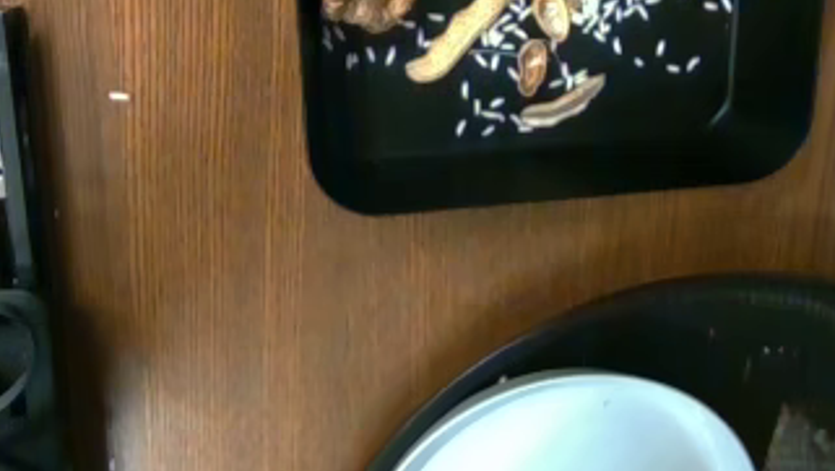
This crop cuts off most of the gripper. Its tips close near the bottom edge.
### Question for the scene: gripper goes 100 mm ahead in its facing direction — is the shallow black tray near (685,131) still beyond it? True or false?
true

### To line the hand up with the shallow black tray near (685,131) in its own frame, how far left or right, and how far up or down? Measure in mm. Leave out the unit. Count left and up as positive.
[-132, -73]

